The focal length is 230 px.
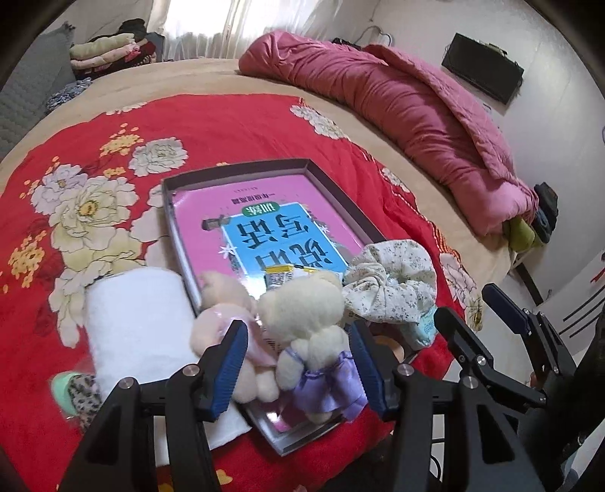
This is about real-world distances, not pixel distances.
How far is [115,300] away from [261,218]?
19.7cm

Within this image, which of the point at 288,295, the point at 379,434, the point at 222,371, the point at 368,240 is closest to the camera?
the point at 222,371

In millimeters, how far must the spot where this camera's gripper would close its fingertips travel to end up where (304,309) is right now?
15

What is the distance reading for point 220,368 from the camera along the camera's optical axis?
3.14 inches

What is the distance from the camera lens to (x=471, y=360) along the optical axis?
0.099m

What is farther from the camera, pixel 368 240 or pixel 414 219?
pixel 414 219

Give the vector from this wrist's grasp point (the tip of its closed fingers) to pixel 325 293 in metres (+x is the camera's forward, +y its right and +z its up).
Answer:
(0.020, 0.017, 0.016)

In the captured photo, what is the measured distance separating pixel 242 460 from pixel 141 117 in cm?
63.0

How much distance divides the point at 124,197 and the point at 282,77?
2.953 ft

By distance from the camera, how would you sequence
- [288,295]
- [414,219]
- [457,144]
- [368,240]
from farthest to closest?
[457,144] → [414,219] → [368,240] → [288,295]

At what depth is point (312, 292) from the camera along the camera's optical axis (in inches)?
5.85

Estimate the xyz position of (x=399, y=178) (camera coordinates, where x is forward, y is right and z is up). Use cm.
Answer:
(44.2, 21.2, 18.4)

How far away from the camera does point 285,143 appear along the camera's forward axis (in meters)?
0.424

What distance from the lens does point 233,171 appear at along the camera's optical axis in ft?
0.954

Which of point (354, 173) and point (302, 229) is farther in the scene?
point (354, 173)

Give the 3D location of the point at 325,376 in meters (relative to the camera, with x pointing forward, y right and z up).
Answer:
(0.136, 0.016, -0.071)

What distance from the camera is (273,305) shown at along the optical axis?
0.470 feet

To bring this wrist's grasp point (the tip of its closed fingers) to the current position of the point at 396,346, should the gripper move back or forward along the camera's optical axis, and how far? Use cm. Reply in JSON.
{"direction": "forward", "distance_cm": 5.3}

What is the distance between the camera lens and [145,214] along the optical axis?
237 mm

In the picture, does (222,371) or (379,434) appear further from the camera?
(379,434)

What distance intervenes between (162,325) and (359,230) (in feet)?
0.863

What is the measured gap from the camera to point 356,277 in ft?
0.693

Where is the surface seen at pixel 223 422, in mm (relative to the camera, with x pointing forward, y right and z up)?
(103, -43, -88)

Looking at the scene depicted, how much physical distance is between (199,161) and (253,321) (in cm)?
30.7

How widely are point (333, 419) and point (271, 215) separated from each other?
0.772 ft

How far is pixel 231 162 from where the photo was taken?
34.9 centimetres

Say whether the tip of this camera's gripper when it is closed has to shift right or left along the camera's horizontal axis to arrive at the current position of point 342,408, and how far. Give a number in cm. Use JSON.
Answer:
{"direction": "right", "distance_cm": 3.0}
